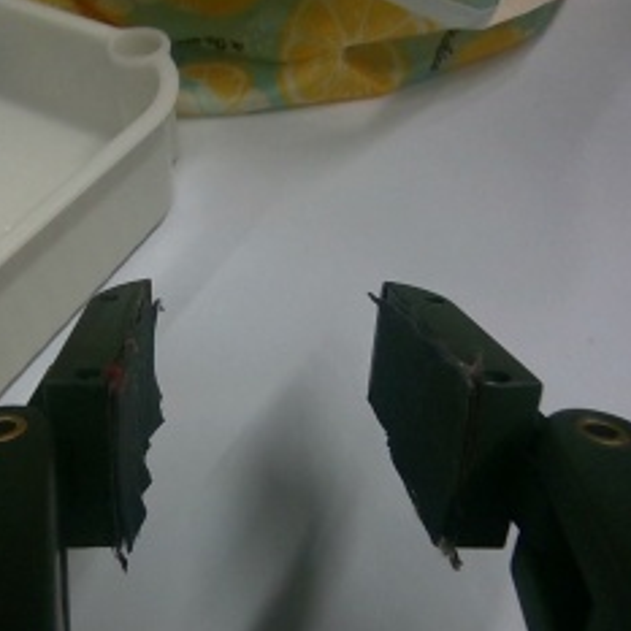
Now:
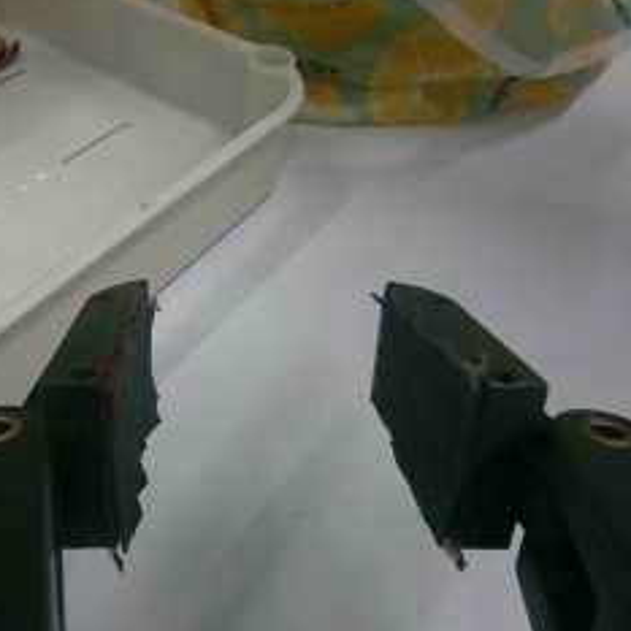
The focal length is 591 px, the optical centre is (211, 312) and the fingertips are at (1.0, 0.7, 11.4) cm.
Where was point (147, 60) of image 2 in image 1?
[2, 62]
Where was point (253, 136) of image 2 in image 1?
[127, 143]
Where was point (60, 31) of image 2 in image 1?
out of view
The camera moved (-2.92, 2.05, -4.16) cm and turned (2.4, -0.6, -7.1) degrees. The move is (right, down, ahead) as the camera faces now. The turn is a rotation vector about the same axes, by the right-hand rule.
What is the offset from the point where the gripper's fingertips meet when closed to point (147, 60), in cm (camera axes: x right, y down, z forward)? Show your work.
Same point in image 1: (2, 62)
Lens distortion: small
With the camera's turn undone = (2, 62) rotated by (-2.4, 0.6, 7.1) degrees = (43, 69)
Disparity in x = 43 - 147 = -104 px
Pixels from centre = 43 - 211 = -168 px
Depth = (focal length * move right - pixels from centre * move ahead) / disparity = (591 * (-2.92) - (-168) * (-4.16)) / (-104) = (-1725.72 - 698.88) / (-104) = -2424.6 / (-104) = 23.3 cm
Right of the camera = (x - centre x) * depth / focal length = (147 - 211) * 23.3 / 591 = -2.5 cm
Down from the camera = (y - centre y) * depth / focal length = (60 - 312) * 23.3 / 591 = -9.9 cm
From the fingertips = (right, down, depth) - fingertips = (-2.5, -9.9, 23.3) - (1.0, 0.7, 11.4) = (-3.5, -10.6, 11.9) cm
Would the fingertips close on that exact spot? no
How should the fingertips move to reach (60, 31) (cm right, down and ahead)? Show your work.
Same point in image 1: out of view, so can't triangulate
Estimated depth ~ 25.8 cm
Right of the camera = (x - centre x) * depth / focal length = (60 - 211) * 25.8 / 591 = -6.6 cm
Down from the camera = (y - centre y) * depth / focal length = (31 - 312) * 25.8 / 591 = -12.3 cm
From the fingertips = (right, down, depth) - fingertips = (-6.6, -12.3, 25.8) - (1.0, 0.7, 11.4) = (-7.6, -13.0, 14.4) cm
Would the fingertips close on that exact spot? no
